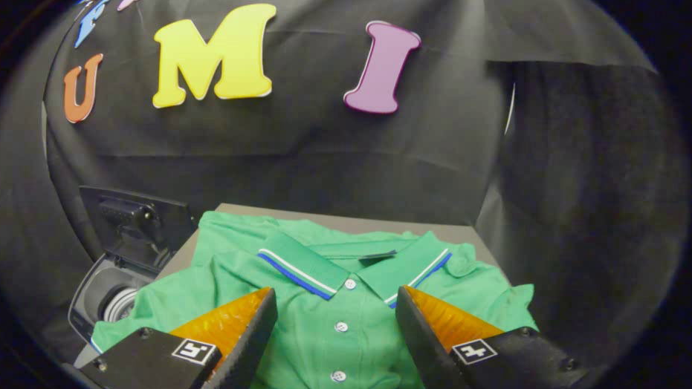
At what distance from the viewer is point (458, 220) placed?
0.620 metres

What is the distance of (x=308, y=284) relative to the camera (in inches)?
5.93

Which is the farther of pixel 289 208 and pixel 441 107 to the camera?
pixel 289 208

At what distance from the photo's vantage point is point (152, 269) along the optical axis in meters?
0.358

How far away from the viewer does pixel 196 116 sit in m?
0.517

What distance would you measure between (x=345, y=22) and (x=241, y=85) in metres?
0.306

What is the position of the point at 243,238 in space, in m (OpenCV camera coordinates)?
(-0.093, 0.046, 0.201)

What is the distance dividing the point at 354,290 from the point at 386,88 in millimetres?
512

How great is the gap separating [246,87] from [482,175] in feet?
2.131

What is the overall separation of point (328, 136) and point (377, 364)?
54.7 cm

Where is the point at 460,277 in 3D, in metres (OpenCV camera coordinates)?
(0.094, 0.077, 0.169)

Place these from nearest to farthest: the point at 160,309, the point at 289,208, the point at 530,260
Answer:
the point at 160,309 → the point at 530,260 → the point at 289,208

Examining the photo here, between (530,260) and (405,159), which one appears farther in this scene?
(405,159)

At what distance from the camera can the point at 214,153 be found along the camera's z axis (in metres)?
0.577

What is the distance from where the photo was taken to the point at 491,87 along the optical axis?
0.442 meters

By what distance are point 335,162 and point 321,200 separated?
0.421ft

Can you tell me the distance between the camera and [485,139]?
51.0 cm

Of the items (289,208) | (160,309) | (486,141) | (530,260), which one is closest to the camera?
(160,309)

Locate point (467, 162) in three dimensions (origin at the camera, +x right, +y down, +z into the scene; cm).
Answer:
(30.9, -9.3, 54.8)

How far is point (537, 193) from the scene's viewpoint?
398 millimetres

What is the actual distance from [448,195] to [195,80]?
76.2 cm

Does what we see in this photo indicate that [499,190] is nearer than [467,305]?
No

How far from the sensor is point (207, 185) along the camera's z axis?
624 millimetres
